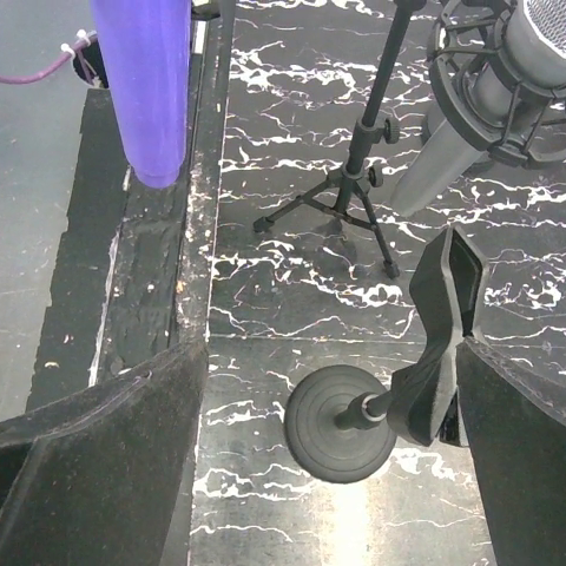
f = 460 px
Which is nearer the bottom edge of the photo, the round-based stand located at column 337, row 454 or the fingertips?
the round-based stand located at column 337, row 454

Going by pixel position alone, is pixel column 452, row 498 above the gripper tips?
no

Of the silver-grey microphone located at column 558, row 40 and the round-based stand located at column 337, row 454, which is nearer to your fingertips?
the silver-grey microphone

